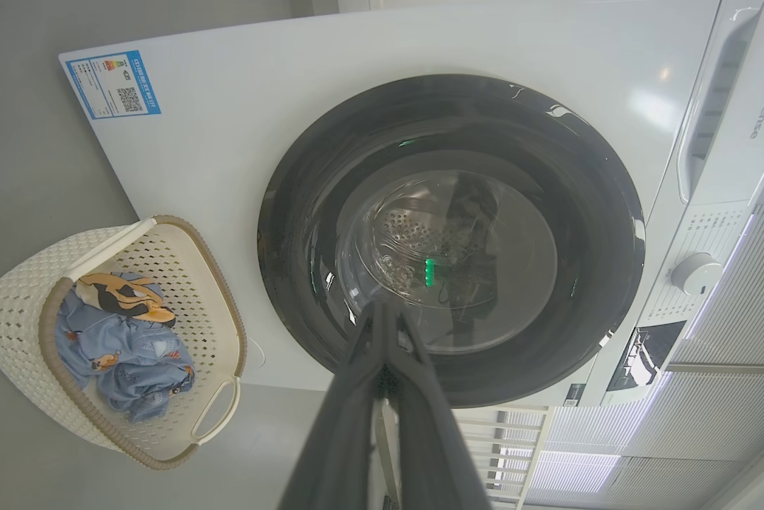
Prompt: How wide do my fingers need to spread to hold the blue label at (110, 76) in centimetres? A rough figure will do.
Response: Maybe 7 cm.

Prompt: how far away is the knob at (697, 271) from the camera in this shot
(in centimetres) A rough figure will do.
Response: It's roughly 42 cm from the lens.

Prompt: how wide would u say the knob at (697, 271) is
(in centimetres) A rough figure will do.
Response: The knob at (697, 271): about 5 cm.

